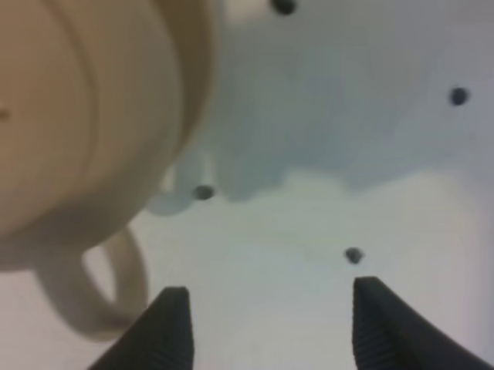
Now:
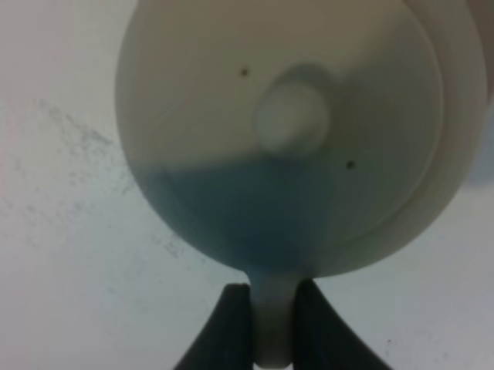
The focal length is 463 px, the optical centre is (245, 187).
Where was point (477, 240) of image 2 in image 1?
[243, 231]
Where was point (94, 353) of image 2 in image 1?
out of view
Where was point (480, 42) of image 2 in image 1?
[188, 37]
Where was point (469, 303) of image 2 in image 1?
[252, 292]
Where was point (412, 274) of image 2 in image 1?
[191, 272]
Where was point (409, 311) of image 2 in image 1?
[197, 309]
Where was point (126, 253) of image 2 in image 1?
out of view
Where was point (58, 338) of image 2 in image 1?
out of view
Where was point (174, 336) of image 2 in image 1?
out of view
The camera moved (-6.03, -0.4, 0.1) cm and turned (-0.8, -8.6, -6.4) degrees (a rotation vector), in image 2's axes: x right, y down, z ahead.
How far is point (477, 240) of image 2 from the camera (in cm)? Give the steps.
Match in image 1: (243, 231)
Lens distortion: small
Corrected for the turn = (243, 231) rotated by (0.8, 8.6, 6.4) degrees = (308, 228)
Parallax in x = 308 - 477 = -169 px
Pixels from centre = 308 - 245 = 63 px
Depth = (focal length × move right - pixels from centre × move ahead) / parallax = (463 × (-6.03) - 63 × 0.1) / (-169) = (-2791.89 - 6.3) / (-169) = -2798.19 / (-169) = 16.6 cm
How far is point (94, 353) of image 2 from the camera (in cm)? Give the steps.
Match in image 1: out of view, so can't triangulate
Depth ≈ 20.2 cm
